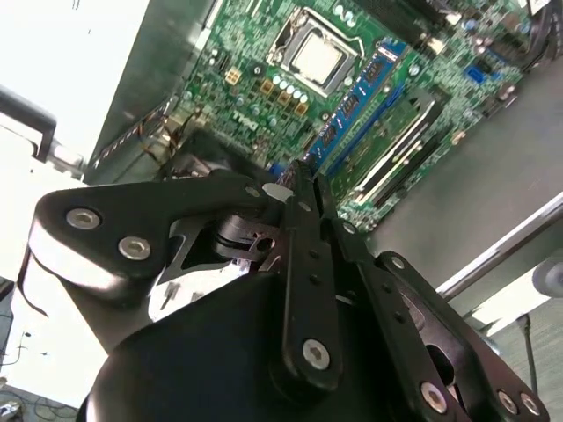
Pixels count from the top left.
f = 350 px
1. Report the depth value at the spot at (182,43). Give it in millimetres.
267 mm
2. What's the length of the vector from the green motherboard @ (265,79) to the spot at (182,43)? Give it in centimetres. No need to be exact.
8 cm
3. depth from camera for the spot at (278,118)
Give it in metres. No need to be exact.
0.33 m
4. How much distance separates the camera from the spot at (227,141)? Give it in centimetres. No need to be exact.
35 cm
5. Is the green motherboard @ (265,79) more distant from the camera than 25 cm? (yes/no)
yes
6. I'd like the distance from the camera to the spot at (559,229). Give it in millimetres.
195 mm
